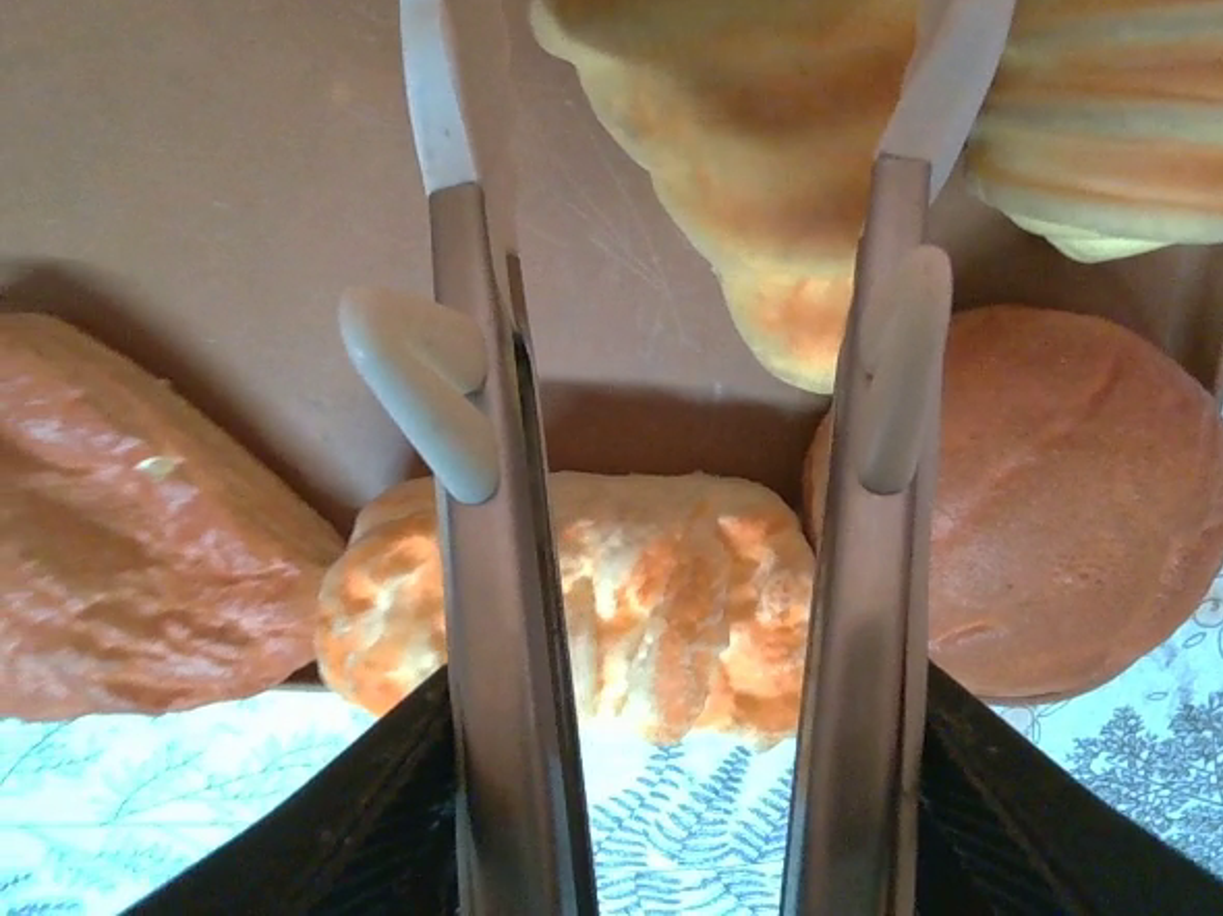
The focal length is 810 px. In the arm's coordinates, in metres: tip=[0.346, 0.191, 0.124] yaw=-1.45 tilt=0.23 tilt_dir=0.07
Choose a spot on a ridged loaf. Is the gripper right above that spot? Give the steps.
Ridged loaf: at (624, 593)
Spot straight below the gripper: (673, 449)
Offset right in the picture ~ -0.011 m
Offset up in the picture ~ -0.021 m
Picture right, in the arm's axes = (cos(yaw), sin(yaw)) = (cos(-1.45), sin(-1.45)) = (0.121, -0.993)
Picture up, in the arm's axes = (-sin(yaw), cos(yaw)) = (0.993, 0.121)
Move = offset right * picture right + offset up * picture up = -0.011 * (0.121, -0.993) + (-0.021) * (0.993, 0.121) = (-0.022, 0.008) m
New position = tip + move = (0.346, 0.191) + (-0.022, 0.008) = (0.324, 0.199) m
Distance to move = sqrt((-0.022)**2 + 0.008**2) = 0.023 m
Lined up (within 0.02 m)? 0.023 >= 0.02, so no
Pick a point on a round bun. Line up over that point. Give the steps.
Round bun: at (1078, 504)
Spot straight below the gripper: (673, 449)
Offset right in the picture ~ 0.079 m
Offset up in the picture ~ -0.002 m
Picture right, in the arm's axes = (cos(yaw), sin(yaw)) = (cos(-1.45), sin(-1.45)) = (0.121, -0.993)
Picture up, in the arm's axes = (-sin(yaw), cos(yaw)) = (0.993, 0.121)
Move = offset right * picture right + offset up * picture up = 0.079 * (0.121, -0.993) + (-0.002) * (0.993, 0.121) = (0.008, -0.079) m
New position = tip + move = (0.346, 0.191) + (0.008, -0.079) = (0.354, 0.112) m
Distance to move = sqrt(0.008**2 + (-0.079)**2) = 0.079 m
Lined up already (within 0.02 m)? 0.079 >= 0.02, so no
